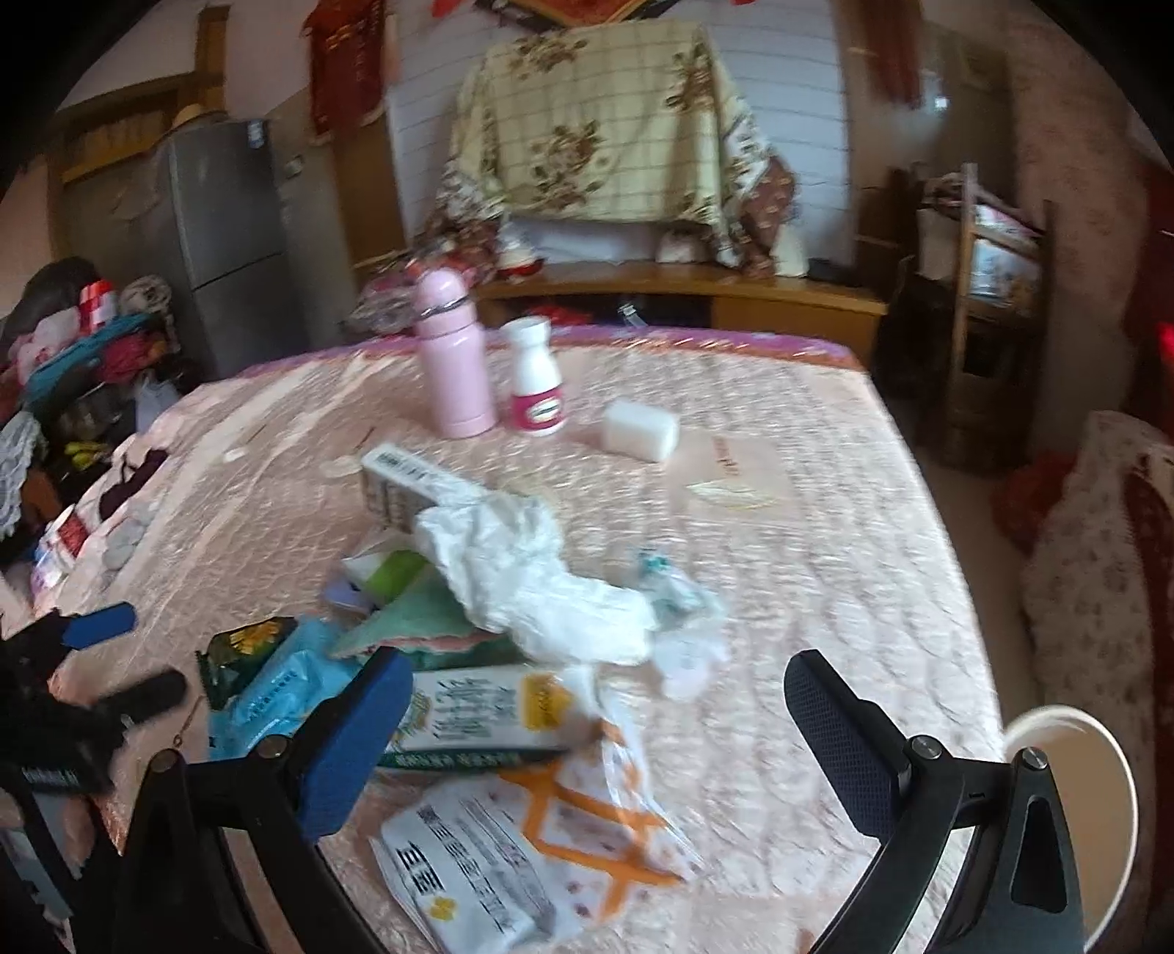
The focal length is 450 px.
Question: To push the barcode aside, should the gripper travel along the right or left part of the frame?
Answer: left

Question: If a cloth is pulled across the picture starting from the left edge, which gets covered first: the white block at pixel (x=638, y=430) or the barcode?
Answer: the barcode

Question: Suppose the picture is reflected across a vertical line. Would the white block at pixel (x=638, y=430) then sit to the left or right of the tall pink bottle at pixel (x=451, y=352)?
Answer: left

